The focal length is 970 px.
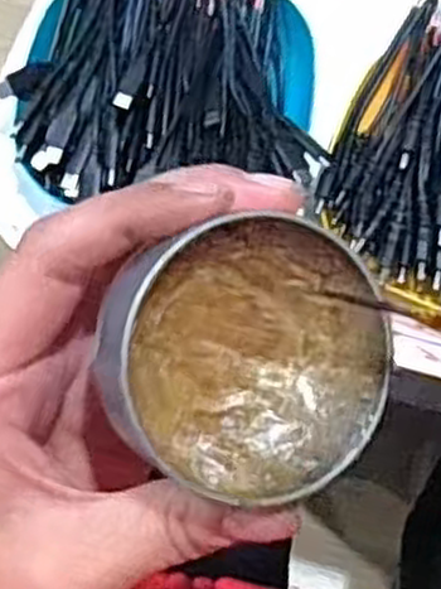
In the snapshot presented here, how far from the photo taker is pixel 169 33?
1.505 ft

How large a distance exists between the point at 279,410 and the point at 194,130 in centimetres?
24.0

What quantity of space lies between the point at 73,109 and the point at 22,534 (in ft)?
0.823

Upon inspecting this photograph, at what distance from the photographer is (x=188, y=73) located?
0.453 m

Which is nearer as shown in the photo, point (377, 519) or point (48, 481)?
point (48, 481)

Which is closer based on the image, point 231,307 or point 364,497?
point 231,307

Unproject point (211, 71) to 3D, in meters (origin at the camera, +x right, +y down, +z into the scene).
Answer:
(-0.004, -0.106, 0.456)

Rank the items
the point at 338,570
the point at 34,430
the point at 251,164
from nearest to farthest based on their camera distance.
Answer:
1. the point at 34,430
2. the point at 251,164
3. the point at 338,570

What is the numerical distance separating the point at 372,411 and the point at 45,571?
8.7 cm

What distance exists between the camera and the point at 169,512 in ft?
0.756

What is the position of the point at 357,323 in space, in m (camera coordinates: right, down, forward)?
(0.032, 0.007, 0.227)

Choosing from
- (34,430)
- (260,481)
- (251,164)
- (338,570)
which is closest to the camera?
(260,481)

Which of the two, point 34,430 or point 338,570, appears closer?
point 34,430

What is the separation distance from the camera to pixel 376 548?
92.9cm

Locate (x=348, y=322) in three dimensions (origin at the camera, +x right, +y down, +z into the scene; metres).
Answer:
(0.030, 0.006, 0.228)

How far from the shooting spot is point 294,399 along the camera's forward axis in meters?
0.227

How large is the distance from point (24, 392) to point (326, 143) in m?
0.255

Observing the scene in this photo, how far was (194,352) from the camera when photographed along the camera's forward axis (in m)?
0.225

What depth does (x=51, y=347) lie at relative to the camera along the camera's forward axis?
23.2 centimetres

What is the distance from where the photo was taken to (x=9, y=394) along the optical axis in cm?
23.0

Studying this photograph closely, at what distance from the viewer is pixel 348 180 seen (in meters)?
0.438

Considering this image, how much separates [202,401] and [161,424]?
0.038 feet
